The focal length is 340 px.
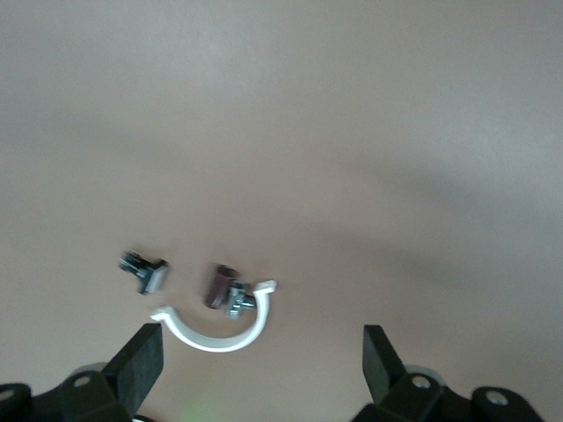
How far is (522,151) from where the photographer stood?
429 mm

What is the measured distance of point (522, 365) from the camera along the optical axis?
1.719ft

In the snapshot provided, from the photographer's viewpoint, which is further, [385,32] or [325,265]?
[325,265]

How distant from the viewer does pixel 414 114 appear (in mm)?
426

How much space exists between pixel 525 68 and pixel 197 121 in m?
0.407

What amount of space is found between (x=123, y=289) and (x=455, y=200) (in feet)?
1.678

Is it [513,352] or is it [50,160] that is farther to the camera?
[513,352]

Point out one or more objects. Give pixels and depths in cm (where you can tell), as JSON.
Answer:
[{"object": "stub", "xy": [220, 289], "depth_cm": 49.6}, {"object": "ring", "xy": [217, 345]}]

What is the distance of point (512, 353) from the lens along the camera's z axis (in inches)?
20.45

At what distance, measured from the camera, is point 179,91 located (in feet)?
1.447

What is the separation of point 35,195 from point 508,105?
2.165 feet

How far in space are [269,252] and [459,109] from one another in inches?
12.35

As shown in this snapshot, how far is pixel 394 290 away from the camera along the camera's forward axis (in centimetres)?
50.2

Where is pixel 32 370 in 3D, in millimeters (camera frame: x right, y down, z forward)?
(-450, 279, 606)

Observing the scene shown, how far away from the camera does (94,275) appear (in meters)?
0.536

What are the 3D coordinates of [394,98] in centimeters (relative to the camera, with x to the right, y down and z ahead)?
(13.7, -14.5, 42.3)

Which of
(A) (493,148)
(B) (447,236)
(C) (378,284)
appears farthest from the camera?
(C) (378,284)

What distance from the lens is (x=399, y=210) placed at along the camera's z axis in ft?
1.526
